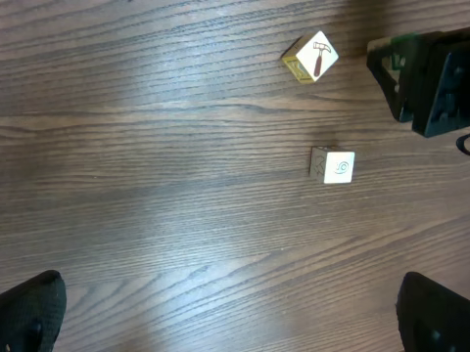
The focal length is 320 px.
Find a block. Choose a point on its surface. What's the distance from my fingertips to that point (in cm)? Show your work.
Where the fingertips would meet: at (223, 289), depth ≈ 9.5 cm
Block: at (310, 55), depth ≈ 26.5 cm
Ahead = object depth - fingertip depth = 26.5 - 9.5 = 17.0 cm
Right of the fingertips ≈ 7.1 cm
Down from the fingertips ≈ -13.5 cm
Total distance = √(ahead² + right² + down²) = √(17.0² + 7.1² + (-13.5)²) = 22.8 cm
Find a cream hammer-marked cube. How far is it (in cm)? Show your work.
Location: (330, 161)
Opposite edges: (311, 163), (353, 169)
Size in the image = √((353 - 311)² + (169 - 163)²) = 42 px
Physical size ≈ 3.9 cm
Distance = focal length × physical size / size in the image = 320 × 3.9 / 42 = 29.7 cm
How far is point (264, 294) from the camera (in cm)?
35.5
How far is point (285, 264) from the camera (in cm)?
35.1
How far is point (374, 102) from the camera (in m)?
0.327
